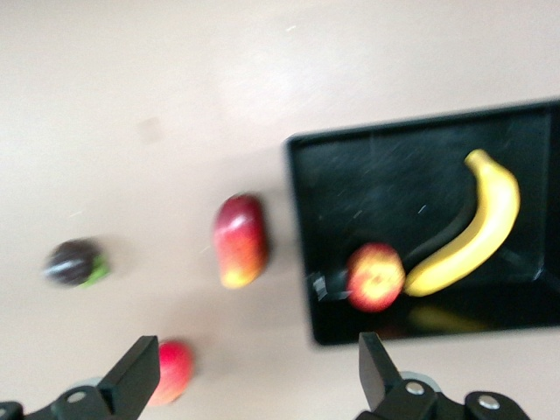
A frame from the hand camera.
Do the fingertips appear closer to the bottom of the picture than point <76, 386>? No.
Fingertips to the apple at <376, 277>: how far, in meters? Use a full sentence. The straight-line distance between the gripper tips and the apple at <376, 277> is 0.269 meters.
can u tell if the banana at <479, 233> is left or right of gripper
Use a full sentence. In the photo, the banana at <479, 233> is found to the right of the gripper.
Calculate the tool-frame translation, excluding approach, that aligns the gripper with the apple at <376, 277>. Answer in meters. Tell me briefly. Shift 0.122 meters right and 0.035 meters down.
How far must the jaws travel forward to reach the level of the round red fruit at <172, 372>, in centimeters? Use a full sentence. The axial distance from the jaws to the round red fruit at <172, 372> is 28.1 centimeters.
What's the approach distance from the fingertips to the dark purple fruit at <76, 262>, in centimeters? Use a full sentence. Projected onto the approach axis, the distance from the fingertips to the dark purple fruit at <76, 262> comes to 27.1 centimeters.
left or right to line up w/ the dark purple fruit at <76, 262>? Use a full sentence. In the photo, the dark purple fruit at <76, 262> is found to the left of the gripper.
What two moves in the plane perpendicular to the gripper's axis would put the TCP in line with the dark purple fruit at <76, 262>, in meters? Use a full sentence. It's 0.258 meters left and 0.025 meters down in the gripper's frame.
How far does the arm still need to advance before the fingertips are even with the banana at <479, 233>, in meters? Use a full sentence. The fingertips would come level with the banana at <479, 233> after a forward move of 0.241 meters.
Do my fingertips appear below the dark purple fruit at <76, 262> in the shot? Yes.
